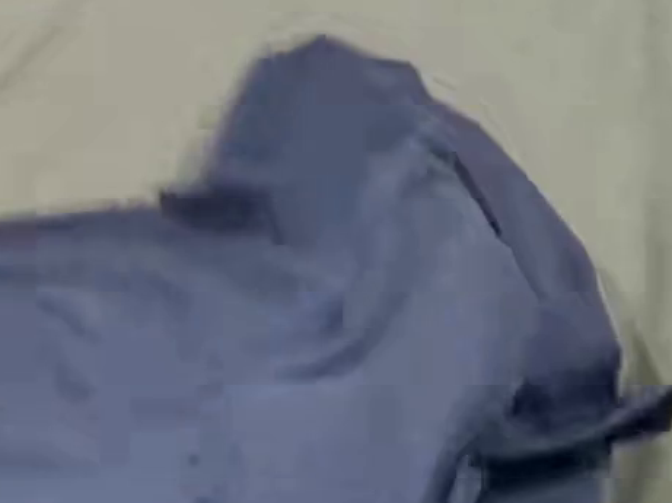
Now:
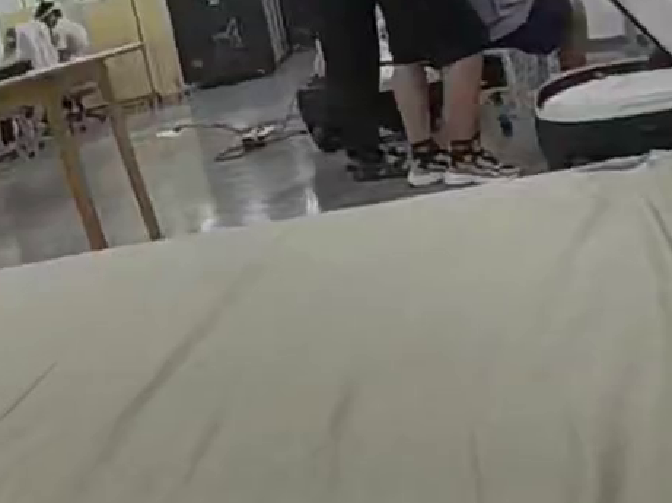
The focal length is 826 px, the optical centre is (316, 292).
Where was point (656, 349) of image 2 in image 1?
[636, 89]
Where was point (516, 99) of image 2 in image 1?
out of view
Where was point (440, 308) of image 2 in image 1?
[360, 3]
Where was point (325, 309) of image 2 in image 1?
out of view
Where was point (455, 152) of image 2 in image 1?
out of view
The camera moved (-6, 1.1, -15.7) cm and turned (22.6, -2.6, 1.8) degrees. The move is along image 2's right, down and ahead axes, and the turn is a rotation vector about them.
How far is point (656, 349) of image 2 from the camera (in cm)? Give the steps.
Same point in image 1: (636, 89)
Lens distortion: too large to triangulate
Depth ≈ 59.5 cm
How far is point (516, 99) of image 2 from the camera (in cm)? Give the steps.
Same point in image 1: out of view, so can't triangulate
Depth ≈ 319.8 cm
